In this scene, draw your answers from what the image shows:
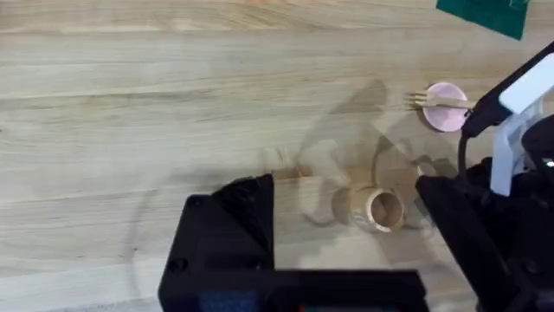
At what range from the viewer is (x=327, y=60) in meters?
0.49

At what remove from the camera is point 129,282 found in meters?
0.41

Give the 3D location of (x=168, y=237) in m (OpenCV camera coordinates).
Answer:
(-0.143, 0.106, 0.424)

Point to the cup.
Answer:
[376, 209]

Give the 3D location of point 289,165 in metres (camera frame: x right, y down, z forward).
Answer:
(0.022, 0.009, 0.460)

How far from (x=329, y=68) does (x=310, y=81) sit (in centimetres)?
3.8

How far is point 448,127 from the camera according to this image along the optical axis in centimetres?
49.2

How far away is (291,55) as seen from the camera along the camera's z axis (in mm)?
482

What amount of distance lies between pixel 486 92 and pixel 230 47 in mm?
421

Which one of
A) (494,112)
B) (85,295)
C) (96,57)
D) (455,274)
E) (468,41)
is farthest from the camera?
(468,41)

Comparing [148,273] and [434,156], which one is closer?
[148,273]

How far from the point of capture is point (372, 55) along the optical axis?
1.642 ft

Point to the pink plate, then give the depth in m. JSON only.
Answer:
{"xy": [445, 111], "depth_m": 0.499}

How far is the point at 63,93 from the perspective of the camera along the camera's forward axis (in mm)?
429

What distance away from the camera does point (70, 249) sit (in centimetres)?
40.5

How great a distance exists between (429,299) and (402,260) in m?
0.07

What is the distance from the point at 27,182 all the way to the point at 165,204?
0.18m

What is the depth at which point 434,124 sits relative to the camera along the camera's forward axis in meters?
0.49
